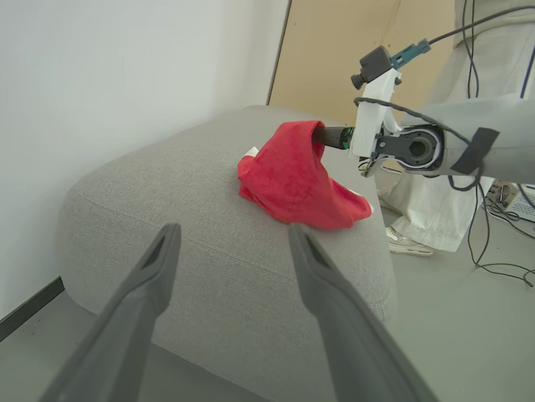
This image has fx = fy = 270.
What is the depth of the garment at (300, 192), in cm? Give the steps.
Physical size ≈ 14.7 cm
Edges: (269, 139), (321, 228)
Size in pixels = √((321 − 269)² + (228 − 139)²) = 103 px
Depth = focal length × physical size ÷ size in pixels = 270 × 14.7 ÷ 103 = 38.5 cm
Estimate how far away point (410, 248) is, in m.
1.03
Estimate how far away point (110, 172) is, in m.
0.47
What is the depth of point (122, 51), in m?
0.56
